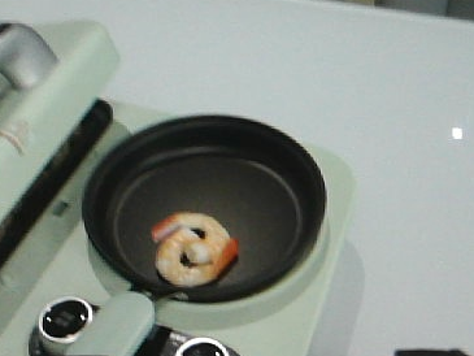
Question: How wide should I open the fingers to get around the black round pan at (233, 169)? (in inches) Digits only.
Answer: 6.4

